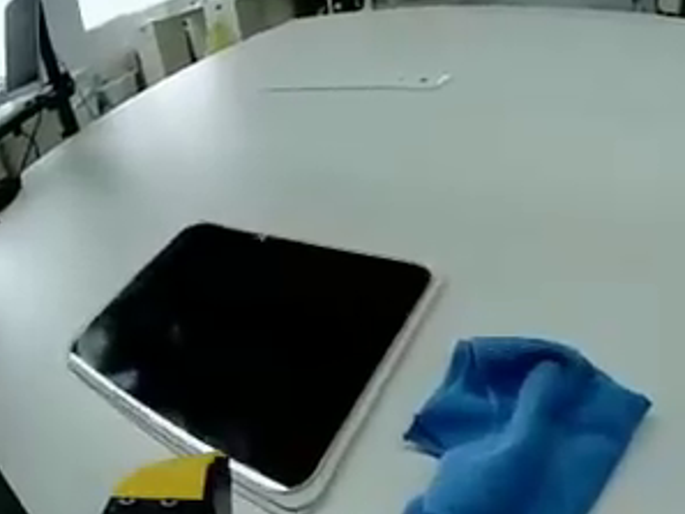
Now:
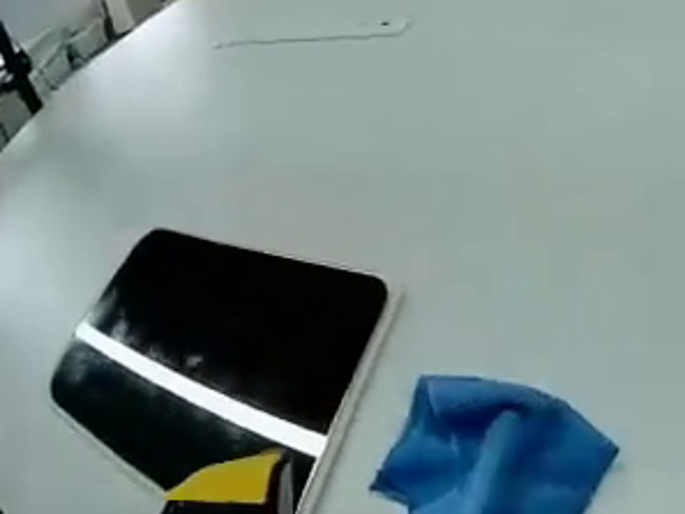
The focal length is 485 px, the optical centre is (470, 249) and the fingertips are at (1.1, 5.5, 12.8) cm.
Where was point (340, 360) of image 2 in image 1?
[380, 330]
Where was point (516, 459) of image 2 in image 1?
[554, 406]
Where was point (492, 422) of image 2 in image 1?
[531, 371]
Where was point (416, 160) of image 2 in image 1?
[455, 182]
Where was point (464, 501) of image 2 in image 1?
[503, 438]
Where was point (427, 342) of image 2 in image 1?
[464, 327]
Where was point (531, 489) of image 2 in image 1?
[566, 440]
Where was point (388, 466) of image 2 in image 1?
[426, 411]
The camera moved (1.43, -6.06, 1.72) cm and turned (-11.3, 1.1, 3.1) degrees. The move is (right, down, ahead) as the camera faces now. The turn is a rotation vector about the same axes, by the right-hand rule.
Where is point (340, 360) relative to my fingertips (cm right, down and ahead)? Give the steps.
Match in image 1: (380, 330)
Lens distortion: small
Corrected for the turn = (380, 330) rotated by (11.3, -1.1, -3.1) degrees = (374, 239)
Shift in y = 239 - 360 = -121 px
Pixels from centre = 239 - 249 = -10 px
Depth = (focal length * move down - pixels from centre * move ahead) / shift = (485 * (-6.06) - (-10) * 1.72) / (-121) = (-2939.1 - (-17.2)) / (-121) = -2921.9 / (-121) = 24.1 cm
Right of the camera ~ -6.8 cm
Down from the camera ~ 5.8 cm
From the fingertips = (right, down, depth) - fingertips = (-6.8, 5.8, 24.1) - (1.1, 5.5, 12.8) = (-7.9, 0.3, 11.3) cm
Would the fingertips close on that exact spot? no
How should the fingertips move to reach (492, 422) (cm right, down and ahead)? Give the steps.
Match in image 1: (531, 371)
Lens distortion: small
Corrected for the turn = (531, 371) rotated by (11.3, -1.1, -3.1) degrees = (524, 270)
Shift in y = 270 - 422 = -152 px
Pixels from centre = 270 - 249 = 21 px
Depth = (focal length * move down - pixels from centre * move ahead) / shift = (485 * (-6.06) - 21 * 1.72) / (-152) = (-2939.1 - 36.12) / (-152) = -2975.22 / (-152) = 19.6 cm
Right of the camera ~ 0.9 cm
Down from the camera ~ 7.4 cm
From the fingertips = (right, down, depth) - fingertips = (0.9, 7.4, 19.6) - (1.1, 5.5, 12.8) = (-0.2, 1.9, 6.8) cm
Would the fingertips close on that exact spot? no
